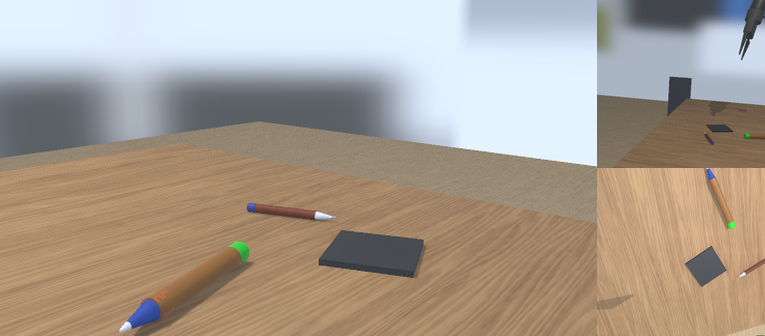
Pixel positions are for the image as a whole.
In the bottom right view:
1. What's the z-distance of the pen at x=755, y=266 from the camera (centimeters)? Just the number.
42.6
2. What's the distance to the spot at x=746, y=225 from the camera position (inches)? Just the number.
15.8
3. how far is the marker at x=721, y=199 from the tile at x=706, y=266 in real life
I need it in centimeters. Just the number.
15.5
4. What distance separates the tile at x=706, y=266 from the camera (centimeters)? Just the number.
41.2
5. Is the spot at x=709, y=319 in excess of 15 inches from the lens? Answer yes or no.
Yes.
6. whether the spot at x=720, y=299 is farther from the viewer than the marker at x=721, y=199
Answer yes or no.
Yes.
